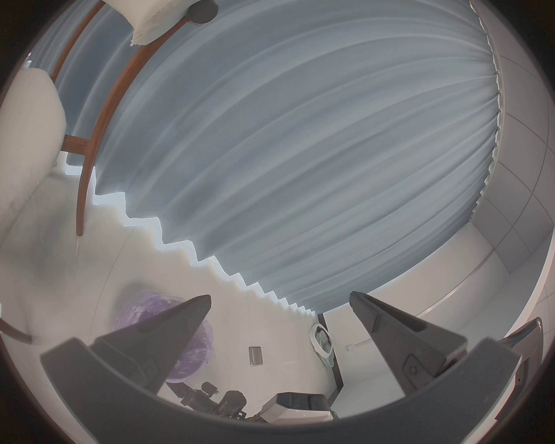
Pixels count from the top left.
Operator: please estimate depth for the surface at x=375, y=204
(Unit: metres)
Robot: approximately 0.692 metres
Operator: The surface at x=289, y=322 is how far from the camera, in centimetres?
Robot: approximately 120.5 centimetres
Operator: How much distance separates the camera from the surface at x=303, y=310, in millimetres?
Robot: approximately 1582 millimetres
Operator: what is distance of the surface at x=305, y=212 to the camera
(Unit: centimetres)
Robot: approximately 67.5 centimetres
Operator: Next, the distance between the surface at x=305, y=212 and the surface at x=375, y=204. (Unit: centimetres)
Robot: approximately 38.9 centimetres
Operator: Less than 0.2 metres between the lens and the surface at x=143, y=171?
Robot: no
